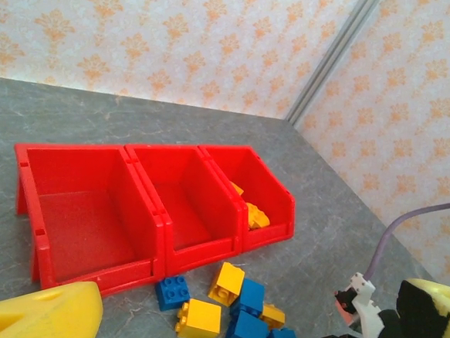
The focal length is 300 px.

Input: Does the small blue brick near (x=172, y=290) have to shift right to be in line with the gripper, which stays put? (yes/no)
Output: yes
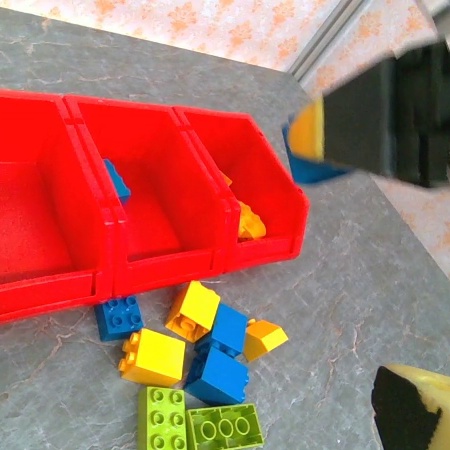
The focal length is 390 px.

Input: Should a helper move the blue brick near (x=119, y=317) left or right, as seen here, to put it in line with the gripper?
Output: right
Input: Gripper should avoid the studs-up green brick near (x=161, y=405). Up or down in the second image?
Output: up
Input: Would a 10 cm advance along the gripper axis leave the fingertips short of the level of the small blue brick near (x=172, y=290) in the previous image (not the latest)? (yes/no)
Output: yes
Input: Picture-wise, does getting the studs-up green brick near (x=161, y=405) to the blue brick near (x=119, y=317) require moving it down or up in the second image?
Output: up
